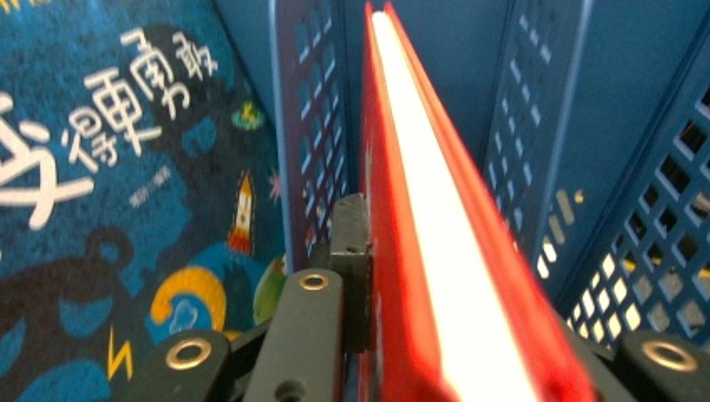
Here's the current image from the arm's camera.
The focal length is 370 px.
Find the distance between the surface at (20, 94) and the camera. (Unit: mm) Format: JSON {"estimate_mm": 104}
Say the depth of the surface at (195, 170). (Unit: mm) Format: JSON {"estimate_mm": 163}
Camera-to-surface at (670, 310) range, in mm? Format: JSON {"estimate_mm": 168}
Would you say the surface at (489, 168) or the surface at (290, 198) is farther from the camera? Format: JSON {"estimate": "surface at (489, 168)"}
